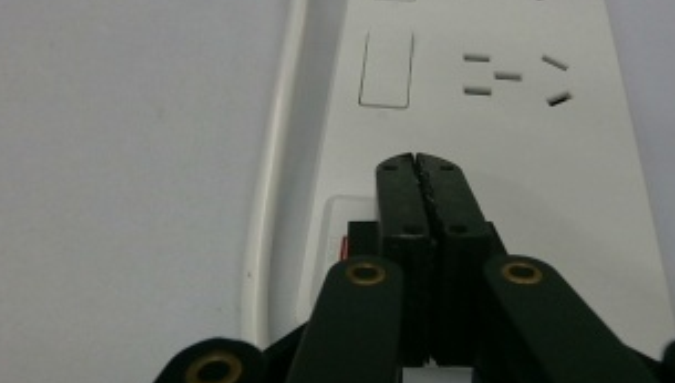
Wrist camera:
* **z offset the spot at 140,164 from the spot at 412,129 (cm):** 3
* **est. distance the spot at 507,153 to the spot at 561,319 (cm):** 7
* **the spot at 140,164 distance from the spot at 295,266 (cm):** 6
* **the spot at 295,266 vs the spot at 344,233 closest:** spot at 344,233
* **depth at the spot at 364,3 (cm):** 15
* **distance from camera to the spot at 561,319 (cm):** 6
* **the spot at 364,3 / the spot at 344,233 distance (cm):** 8
